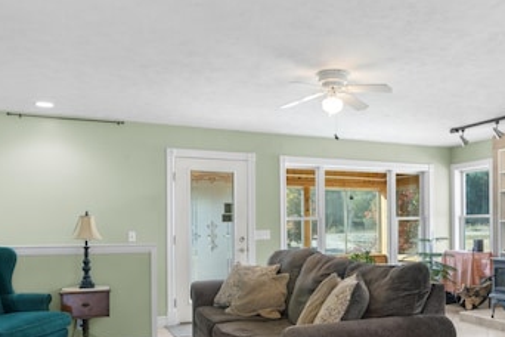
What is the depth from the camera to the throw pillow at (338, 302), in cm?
287.7
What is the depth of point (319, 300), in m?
3.15
